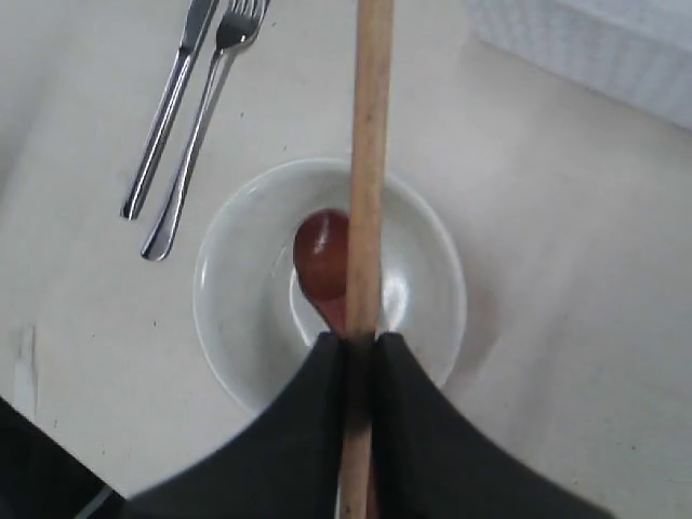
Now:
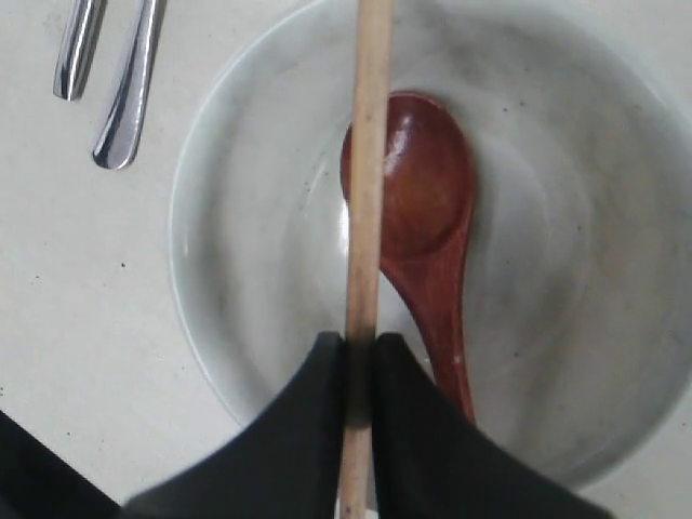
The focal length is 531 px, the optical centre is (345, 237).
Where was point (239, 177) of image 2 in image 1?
[235, 256]
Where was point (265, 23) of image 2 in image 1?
[252, 174]
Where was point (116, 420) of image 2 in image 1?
[141, 439]
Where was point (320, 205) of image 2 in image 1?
[283, 276]
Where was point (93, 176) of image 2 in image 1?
[139, 267]
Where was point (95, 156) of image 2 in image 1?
[142, 253]
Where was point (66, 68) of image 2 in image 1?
[129, 201]
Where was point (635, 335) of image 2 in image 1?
[440, 329]
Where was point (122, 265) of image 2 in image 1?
[154, 324]
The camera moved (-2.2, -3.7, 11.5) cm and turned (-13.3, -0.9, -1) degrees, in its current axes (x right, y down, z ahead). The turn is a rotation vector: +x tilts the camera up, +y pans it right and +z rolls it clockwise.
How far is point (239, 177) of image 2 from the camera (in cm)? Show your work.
Match in image 1: (235, 256)
Lens distortion: small
Without the rotation = (235, 256) rotated by (13.3, 0.9, 1) degrees = (242, 130)
Parallax in y = 130 - 177 = -47 px
Pixels from centre = 130 - 237 = -107 px
Depth = (focal length * move down - pixels from centre * move ahead) / parallax = (531 * (-3.7) - (-107) * 11.5) / (-47) = (-1964.7 - (-1230.5)) / (-47) = -734.2 / (-47) = 15.6 cm
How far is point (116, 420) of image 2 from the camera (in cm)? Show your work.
Match in image 1: (141, 439)
Lens distortion: small
Without the rotation = (141, 439) rotated by (13.3, 0.9, 1) degrees = (159, 303)
Parallax in y = 303 - 420 = -117 px
Pixels from centre = 303 - 237 = 66 px
Depth = (focal length * move down - pixels from centre * move ahead) / parallax = (531 * (-3.7) - 66 * 11.5) / (-117) = (-1964.7 - 759) / (-117) = -2723.7 / (-117) = 23.3 cm
